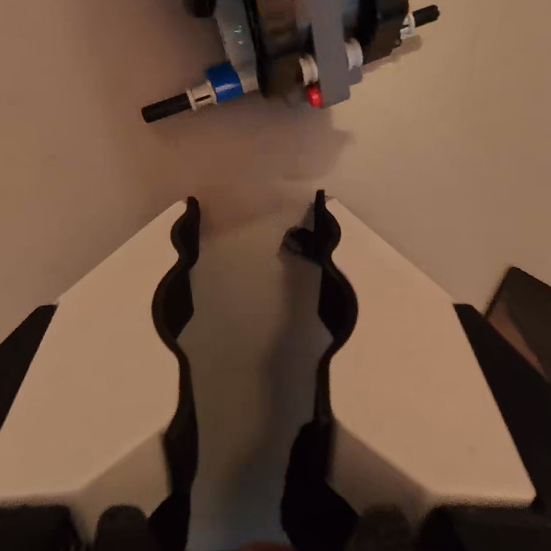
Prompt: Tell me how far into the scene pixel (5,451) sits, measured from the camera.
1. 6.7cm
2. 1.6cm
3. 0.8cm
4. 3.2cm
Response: 1

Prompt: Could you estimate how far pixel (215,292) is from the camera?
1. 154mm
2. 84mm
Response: 1

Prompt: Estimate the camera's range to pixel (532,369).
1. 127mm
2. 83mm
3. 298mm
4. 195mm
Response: 2

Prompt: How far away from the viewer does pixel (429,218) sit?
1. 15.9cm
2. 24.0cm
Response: 1

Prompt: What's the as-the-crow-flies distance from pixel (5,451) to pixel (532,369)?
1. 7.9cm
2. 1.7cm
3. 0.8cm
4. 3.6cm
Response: 1

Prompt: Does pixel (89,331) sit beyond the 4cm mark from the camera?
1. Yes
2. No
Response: 1

